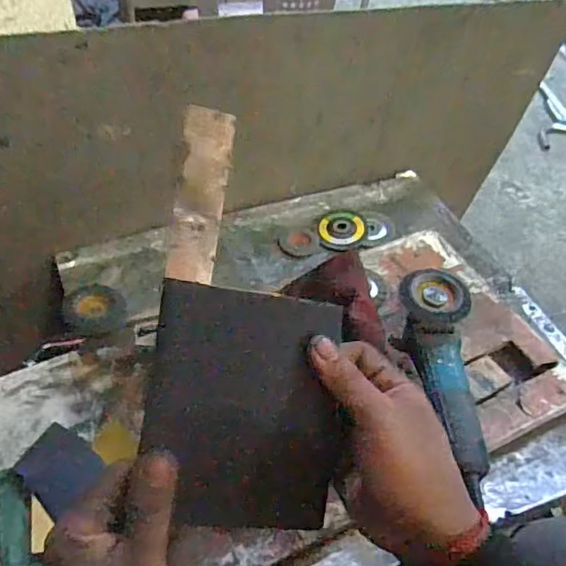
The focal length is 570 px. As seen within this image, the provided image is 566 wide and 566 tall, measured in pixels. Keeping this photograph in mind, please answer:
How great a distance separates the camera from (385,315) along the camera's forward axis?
807 millimetres

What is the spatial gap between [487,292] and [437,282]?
5.74 inches

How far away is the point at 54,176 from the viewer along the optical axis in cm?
78.0

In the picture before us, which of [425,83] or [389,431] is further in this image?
[425,83]

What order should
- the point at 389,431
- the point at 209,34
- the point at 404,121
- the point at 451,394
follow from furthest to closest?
the point at 404,121
the point at 209,34
the point at 451,394
the point at 389,431

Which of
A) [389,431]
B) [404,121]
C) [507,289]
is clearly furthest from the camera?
[404,121]

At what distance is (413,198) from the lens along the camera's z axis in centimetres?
102.2

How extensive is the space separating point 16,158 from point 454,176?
763 millimetres

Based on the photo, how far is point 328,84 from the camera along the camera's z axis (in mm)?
867

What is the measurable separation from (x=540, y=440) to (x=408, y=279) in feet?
0.867

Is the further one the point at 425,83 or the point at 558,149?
the point at 558,149

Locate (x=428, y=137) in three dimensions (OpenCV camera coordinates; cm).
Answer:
(26.0, -25.8, 102.1)

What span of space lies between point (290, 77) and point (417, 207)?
1.071 feet

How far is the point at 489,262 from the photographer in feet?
2.916

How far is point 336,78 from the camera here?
86.6 cm

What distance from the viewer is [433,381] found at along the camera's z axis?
661mm

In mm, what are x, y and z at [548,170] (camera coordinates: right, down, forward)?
(807, -339, 1729)

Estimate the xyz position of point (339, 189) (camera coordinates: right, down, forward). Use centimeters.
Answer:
(10.1, -16.6, 102.7)

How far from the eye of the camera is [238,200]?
94.1 centimetres

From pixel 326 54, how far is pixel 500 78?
342 mm

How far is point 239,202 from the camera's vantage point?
0.946m

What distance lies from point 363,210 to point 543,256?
71.0 centimetres

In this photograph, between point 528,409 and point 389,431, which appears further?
point 528,409
